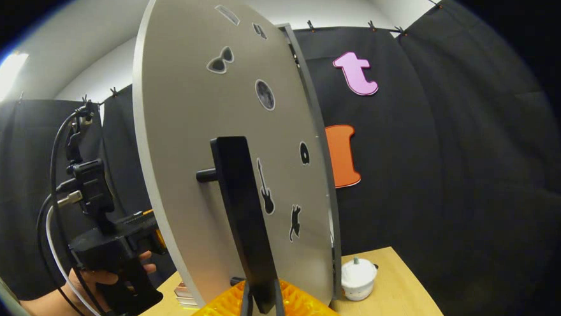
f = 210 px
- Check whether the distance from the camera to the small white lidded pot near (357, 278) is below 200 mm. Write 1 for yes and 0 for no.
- 0
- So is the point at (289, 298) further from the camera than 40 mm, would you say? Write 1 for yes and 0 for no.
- 1
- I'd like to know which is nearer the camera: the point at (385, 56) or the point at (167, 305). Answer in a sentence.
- Between the point at (385, 56) and the point at (167, 305), the one more in the foreground is the point at (167, 305).
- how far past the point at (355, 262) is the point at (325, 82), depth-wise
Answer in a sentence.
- The depth gap between the point at (355, 262) and the farther point at (325, 82) is 352 mm.
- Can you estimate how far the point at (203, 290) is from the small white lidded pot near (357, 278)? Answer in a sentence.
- The point at (203, 290) lies at a distance from the small white lidded pot near (357, 278) of about 570 mm.
